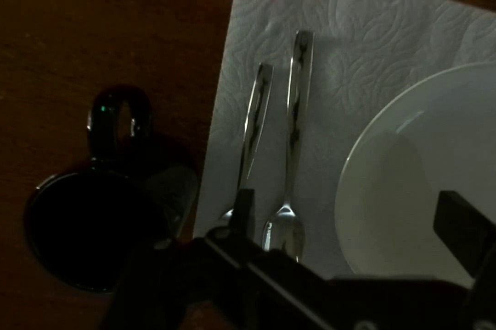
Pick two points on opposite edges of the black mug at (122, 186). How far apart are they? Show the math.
Real span ≈ 11.9 cm
Edges: (62, 280), (157, 134)
Apparent span = √((157 - 62)² + (280 - 134)²) = 174 px
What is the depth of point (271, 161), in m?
0.28
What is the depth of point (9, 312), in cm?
31.7
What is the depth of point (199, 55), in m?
0.26
